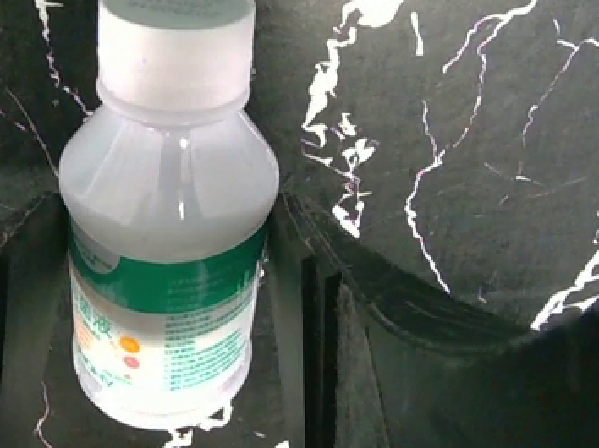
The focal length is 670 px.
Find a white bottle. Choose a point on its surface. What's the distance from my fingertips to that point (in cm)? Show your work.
Where the fingertips would meet: pixel (166, 203), depth: about 14.9 cm
White bottle: pixel (170, 176), depth: about 12.2 cm
Ahead = object depth - fingertip depth = 12.2 - 14.9 = -2.7 cm
Right of the fingertips: about 0.2 cm
Down from the fingertips: about -0.8 cm
Straight-line distance = sqrt(ahead^2 + right^2 + down^2) = sqrt((-2.7)^2 + 0.2^2 + (-0.8)^2) = 2.8 cm
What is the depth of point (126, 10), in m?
0.117
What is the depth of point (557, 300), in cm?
20.5
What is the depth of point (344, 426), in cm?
8.2
